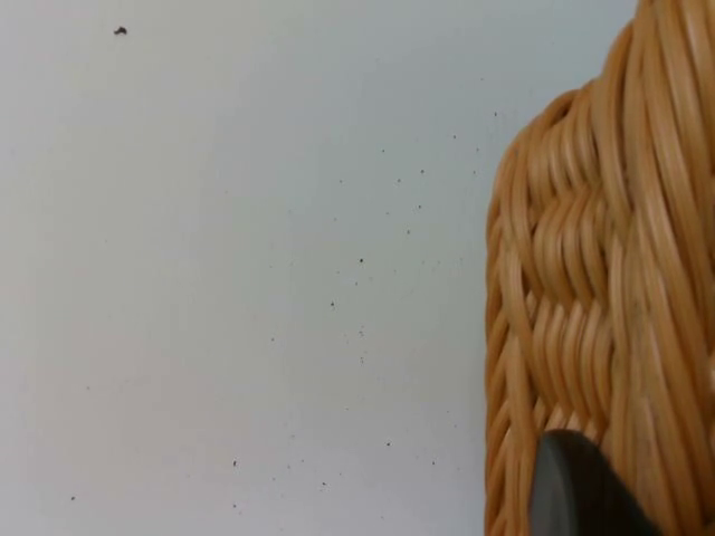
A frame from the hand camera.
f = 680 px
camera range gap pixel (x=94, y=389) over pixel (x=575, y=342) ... 88 millimetres
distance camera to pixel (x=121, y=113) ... 238 millimetres
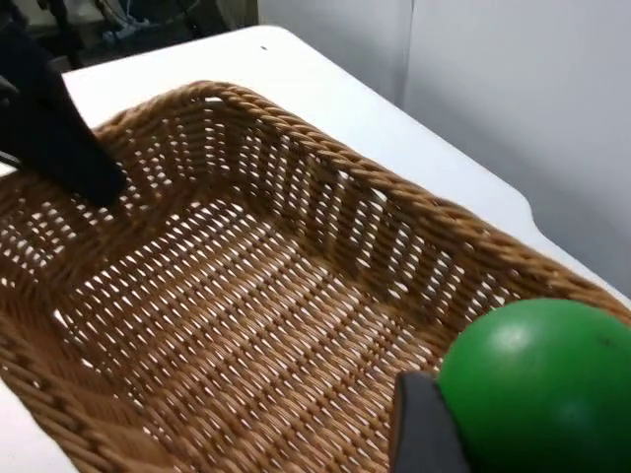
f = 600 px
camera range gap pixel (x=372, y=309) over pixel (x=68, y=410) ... 158 millimetres
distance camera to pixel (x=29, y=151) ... 308 millimetres
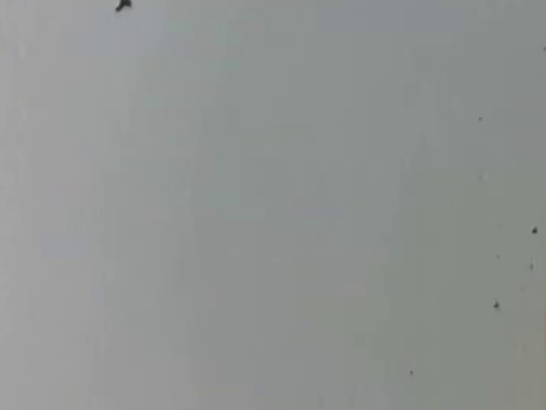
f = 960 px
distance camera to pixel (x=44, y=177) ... 250 millimetres
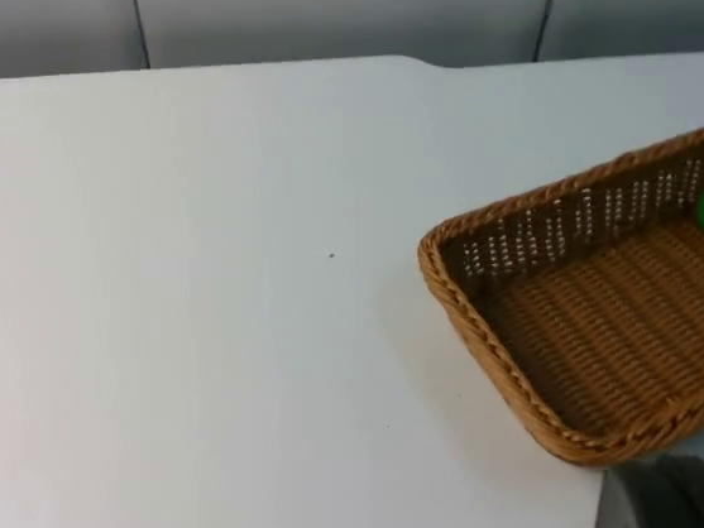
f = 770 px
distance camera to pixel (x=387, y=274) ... 580 millimetres
